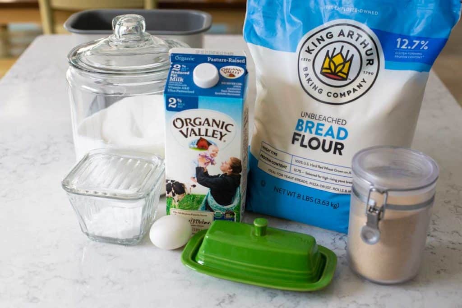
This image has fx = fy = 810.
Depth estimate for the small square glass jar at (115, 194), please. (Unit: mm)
Approx. 978 mm.
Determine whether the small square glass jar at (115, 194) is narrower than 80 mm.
Nope.
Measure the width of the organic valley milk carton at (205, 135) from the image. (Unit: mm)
Approx. 101 mm.
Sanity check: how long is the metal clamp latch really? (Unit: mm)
Approx. 62 mm.
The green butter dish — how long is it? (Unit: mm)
Approx. 175 mm.
